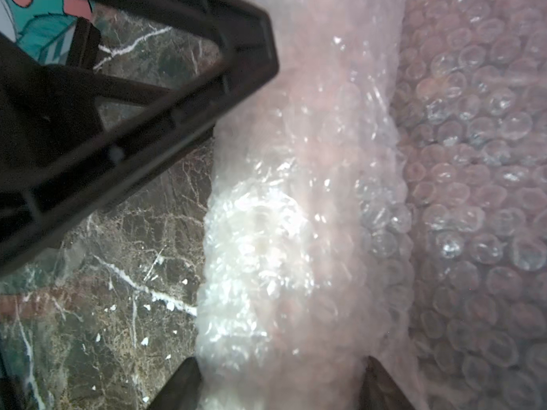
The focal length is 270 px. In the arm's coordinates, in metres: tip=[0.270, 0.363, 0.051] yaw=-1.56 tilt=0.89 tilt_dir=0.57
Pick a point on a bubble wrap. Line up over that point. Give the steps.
Bubble wrap: pixel (528, 99)
Where the gripper would land: (279, 365)
Error right in the image ≈ 0.086 m
Error up in the image ≈ 0.088 m
Image right, in the arm's axes = (cos(yaw), sin(yaw)) = (cos(-1.56), sin(-1.56)) = (0.011, -1.000)
Image up, in the arm's axes = (-sin(yaw), cos(yaw)) = (1.000, 0.011)
Move = error right × image right + error up × image up = 0.086 × (0.011, -1.000) + 0.088 × (1.000, 0.011) = (0.089, -0.085) m
New position = tip + move = (0.270, 0.363) + (0.089, -0.085) = (0.359, 0.278) m
Distance to move = √(0.089² + (-0.085)²) = 0.123 m
Lined up to begin with (within 0.02 m)? 0.123 ≥ 0.02, so no
